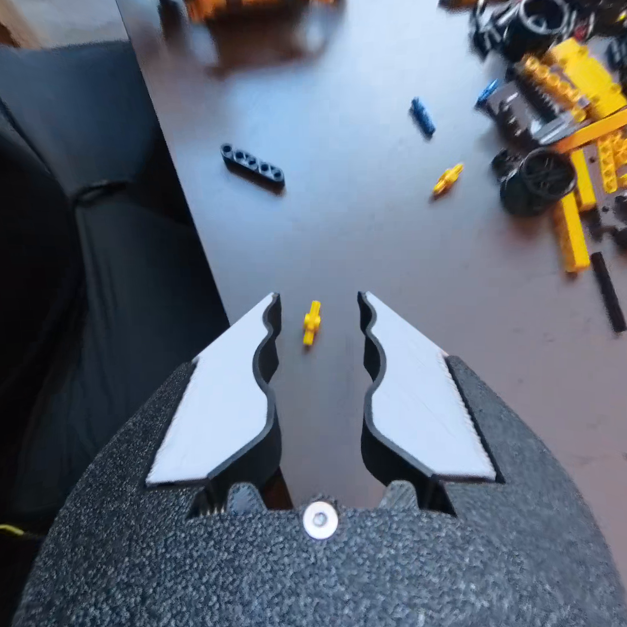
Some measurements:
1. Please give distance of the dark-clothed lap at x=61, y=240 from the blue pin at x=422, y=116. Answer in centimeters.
27.9 cm
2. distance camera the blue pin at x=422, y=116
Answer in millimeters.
187 mm
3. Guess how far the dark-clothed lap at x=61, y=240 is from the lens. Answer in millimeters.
249 mm
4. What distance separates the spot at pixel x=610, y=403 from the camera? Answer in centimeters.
15.5 cm
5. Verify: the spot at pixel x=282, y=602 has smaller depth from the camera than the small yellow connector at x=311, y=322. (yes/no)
yes
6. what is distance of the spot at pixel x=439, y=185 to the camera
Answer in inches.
6.9 in
